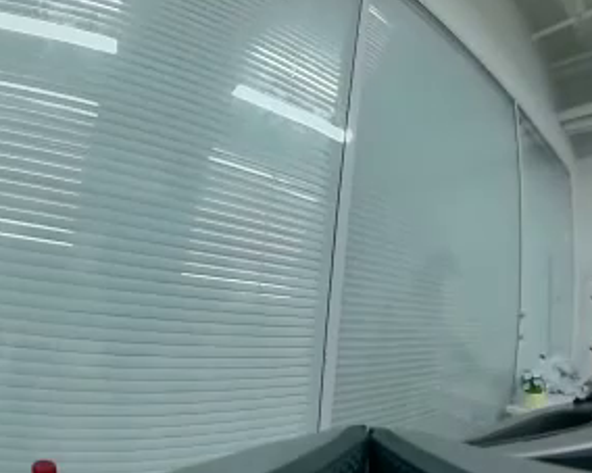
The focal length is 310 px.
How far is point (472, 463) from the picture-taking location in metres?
0.061

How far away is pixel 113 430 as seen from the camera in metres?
0.503

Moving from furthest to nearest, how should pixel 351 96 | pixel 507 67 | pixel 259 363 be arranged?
pixel 507 67, pixel 351 96, pixel 259 363

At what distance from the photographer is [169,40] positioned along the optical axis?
64.4cm

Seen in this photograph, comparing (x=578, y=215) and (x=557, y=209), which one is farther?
(x=578, y=215)

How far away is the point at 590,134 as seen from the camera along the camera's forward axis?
6.496 feet

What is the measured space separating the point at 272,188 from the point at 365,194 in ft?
0.878

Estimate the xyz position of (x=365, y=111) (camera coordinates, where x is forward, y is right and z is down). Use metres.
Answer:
(0.878, 0.191, -0.368)

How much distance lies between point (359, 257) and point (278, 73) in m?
0.509

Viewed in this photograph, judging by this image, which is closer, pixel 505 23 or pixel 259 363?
pixel 259 363

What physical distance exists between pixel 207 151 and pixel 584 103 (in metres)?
2.883

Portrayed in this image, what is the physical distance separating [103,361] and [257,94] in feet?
2.100

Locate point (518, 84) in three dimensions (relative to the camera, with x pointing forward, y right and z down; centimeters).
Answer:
(150.8, 126.6, -96.2)

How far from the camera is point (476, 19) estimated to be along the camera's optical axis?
4.427 ft

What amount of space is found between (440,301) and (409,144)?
0.527 m

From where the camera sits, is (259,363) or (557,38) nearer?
(259,363)

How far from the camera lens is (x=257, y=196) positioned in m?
0.704

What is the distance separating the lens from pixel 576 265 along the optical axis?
70.56 inches

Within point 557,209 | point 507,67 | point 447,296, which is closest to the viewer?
point 447,296

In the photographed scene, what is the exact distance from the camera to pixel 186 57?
0.660 m

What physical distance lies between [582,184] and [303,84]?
261.2cm

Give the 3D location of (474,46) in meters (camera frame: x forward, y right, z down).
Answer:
(1.277, 0.818, -0.964)

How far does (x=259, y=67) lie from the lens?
74.1 centimetres
